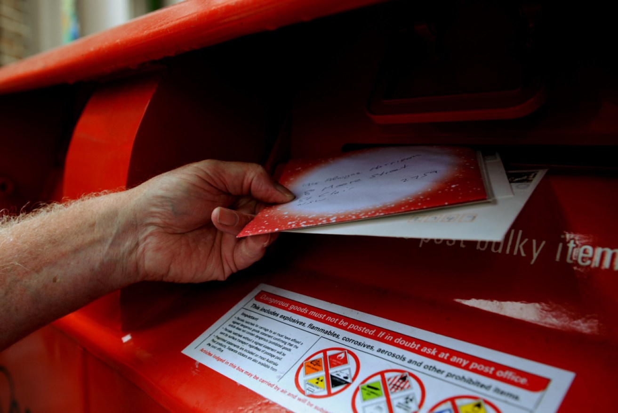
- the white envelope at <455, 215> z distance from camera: 33.2 cm.
